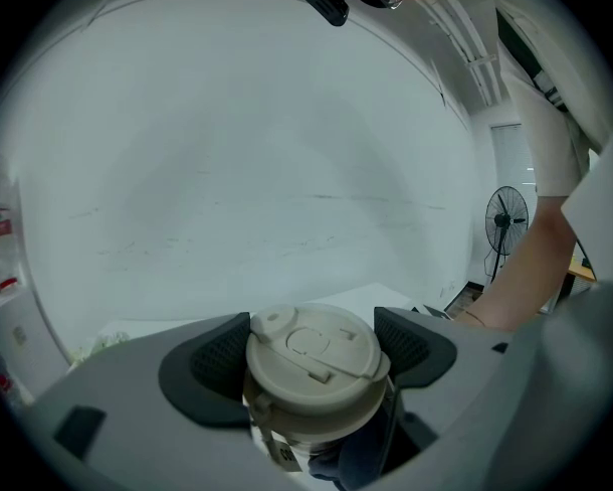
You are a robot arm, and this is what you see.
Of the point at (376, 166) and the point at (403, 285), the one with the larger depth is the point at (403, 285).
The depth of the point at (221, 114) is 0.285 m.
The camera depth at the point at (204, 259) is 0.343 m.
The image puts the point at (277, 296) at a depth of 0.437 m.
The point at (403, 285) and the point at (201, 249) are 0.854 m apart.
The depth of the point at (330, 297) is 0.502 m.
